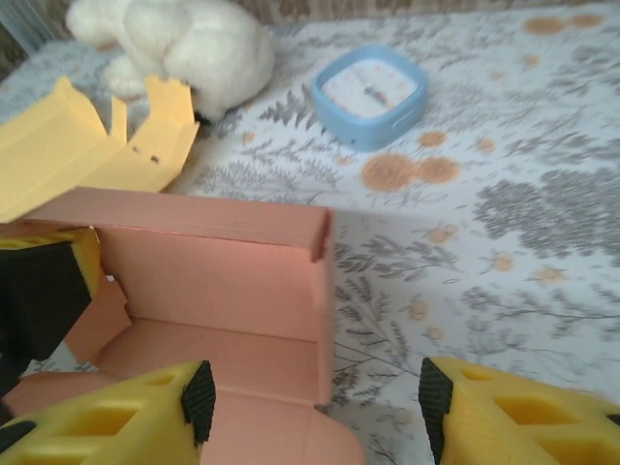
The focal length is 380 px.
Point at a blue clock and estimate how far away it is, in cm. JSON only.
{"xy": [371, 94], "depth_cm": 34.5}
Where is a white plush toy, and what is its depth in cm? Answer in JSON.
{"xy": [207, 44], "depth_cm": 34.6}
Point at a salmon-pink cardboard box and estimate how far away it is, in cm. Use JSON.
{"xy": [223, 283], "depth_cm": 22.0}
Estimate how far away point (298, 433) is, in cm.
20.3
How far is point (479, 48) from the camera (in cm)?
40.8
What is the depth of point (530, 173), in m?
0.300
